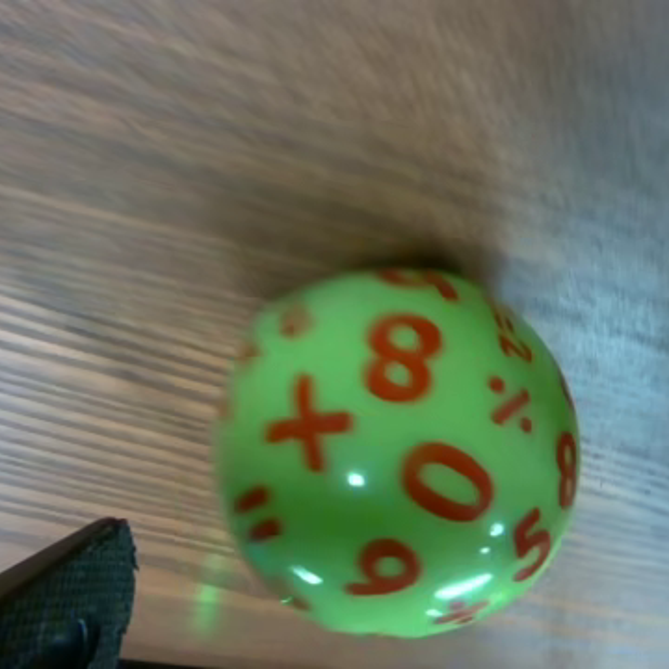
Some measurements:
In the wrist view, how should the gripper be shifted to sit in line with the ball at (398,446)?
left 0.1 centimetres, up 2.4 centimetres
